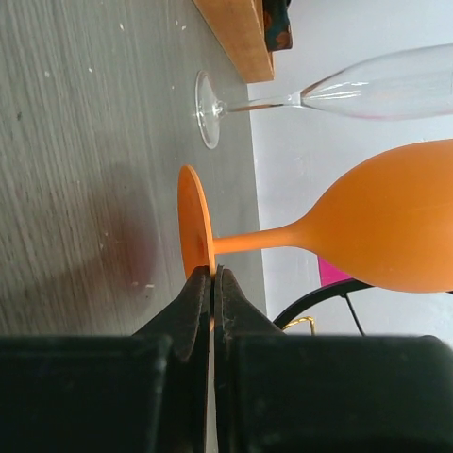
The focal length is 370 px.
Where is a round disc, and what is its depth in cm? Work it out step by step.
Position in the image: (207, 101)
Edges: (203, 70), (210, 148)
Size in the image = sqrt((210 - 203)**2 + (148 - 70)**2) = 78 px
Physical size ~ 6.9 cm
Distance = focal length * physical size / size in the image = 370 * 6.9 / 78 = 32.7 cm
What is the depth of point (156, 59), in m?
0.224
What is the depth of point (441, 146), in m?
0.177
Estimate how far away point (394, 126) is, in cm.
63.0
